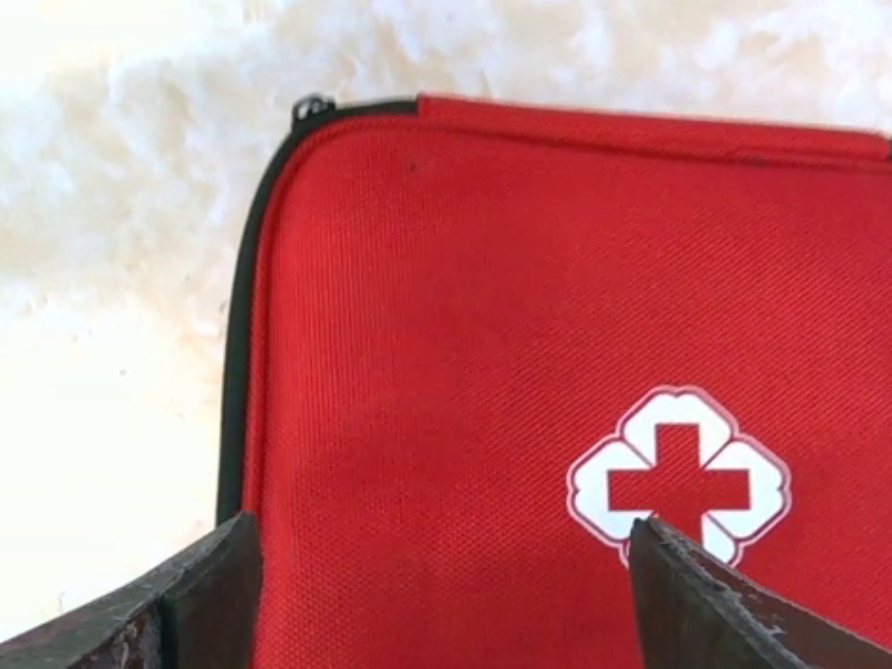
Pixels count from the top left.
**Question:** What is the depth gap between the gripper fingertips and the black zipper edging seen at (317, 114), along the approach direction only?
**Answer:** 15 centimeters

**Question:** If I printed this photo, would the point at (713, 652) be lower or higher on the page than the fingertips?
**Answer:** Lower

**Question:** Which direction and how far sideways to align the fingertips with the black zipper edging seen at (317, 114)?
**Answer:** Left 4 centimeters

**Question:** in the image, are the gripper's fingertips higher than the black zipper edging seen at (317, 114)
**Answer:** No

